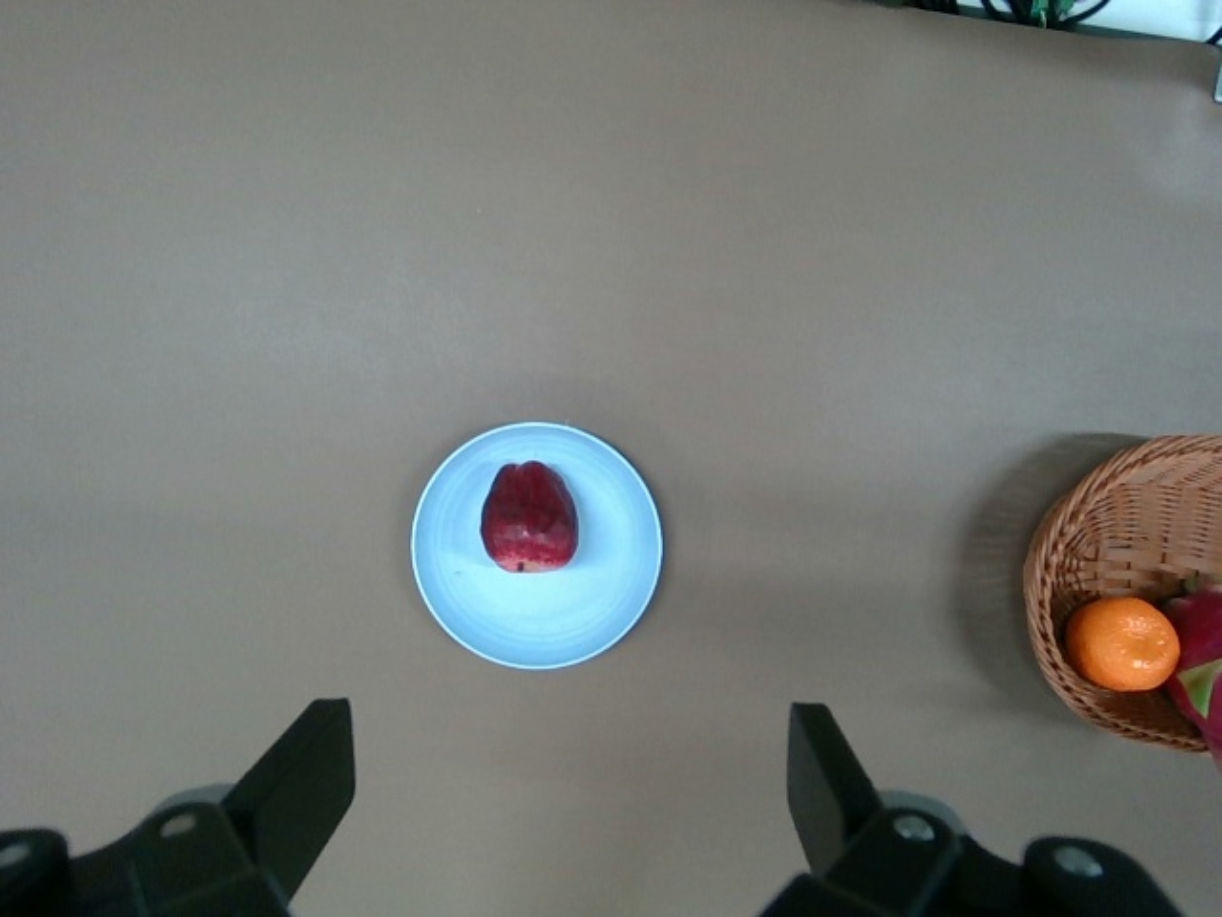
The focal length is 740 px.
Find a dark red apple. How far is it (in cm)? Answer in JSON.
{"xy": [527, 524], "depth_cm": 53.6}
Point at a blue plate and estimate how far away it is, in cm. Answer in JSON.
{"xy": [554, 619], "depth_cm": 60.9}
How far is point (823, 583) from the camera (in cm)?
62.2
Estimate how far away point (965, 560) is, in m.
0.62
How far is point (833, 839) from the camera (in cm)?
11.8
